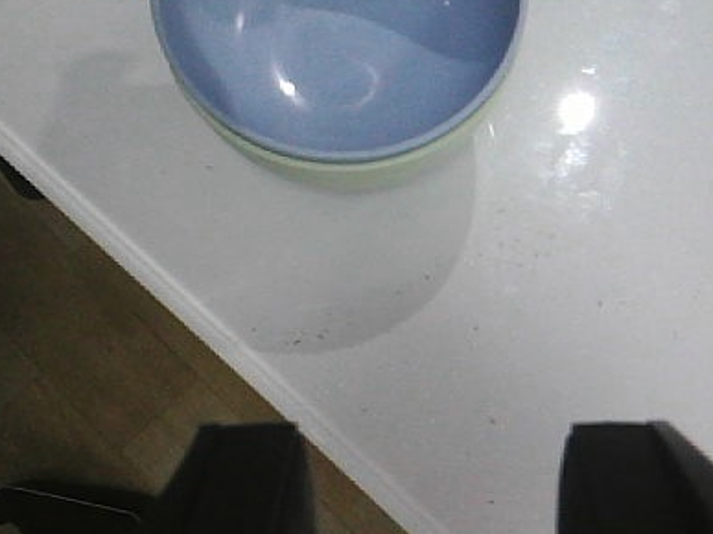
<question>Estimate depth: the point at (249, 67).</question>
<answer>I'd say 38.6 cm.</answer>
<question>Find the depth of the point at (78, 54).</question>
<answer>Depth: 41.8 cm.</answer>
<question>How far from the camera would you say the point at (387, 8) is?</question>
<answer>39.4 cm, roughly.</answer>
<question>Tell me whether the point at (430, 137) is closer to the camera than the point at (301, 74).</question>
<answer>yep</answer>
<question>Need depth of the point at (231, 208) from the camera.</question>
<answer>Depth: 38.7 cm.</answer>
